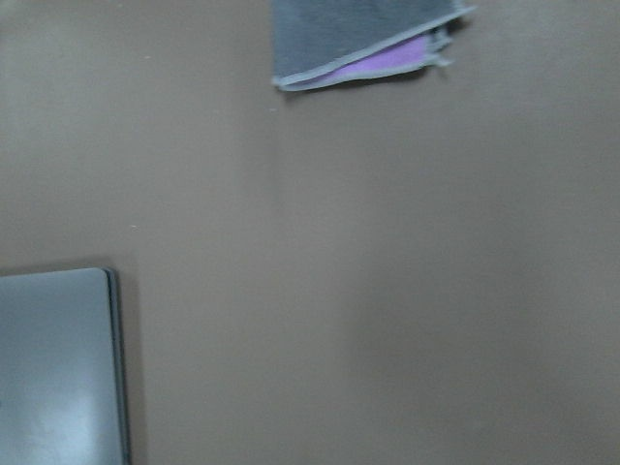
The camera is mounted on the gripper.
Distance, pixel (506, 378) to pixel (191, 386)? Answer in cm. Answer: The distance is about 23.6 centimeters.
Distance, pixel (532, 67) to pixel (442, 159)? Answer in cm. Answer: The distance is about 7.5 centimeters.
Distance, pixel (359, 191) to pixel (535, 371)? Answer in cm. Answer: The distance is about 16.0 centimeters.
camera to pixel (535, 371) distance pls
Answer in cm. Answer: 28.1 centimeters, roughly.
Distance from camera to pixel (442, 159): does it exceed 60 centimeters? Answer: No.
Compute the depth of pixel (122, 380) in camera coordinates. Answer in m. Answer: 0.368 meters or so.
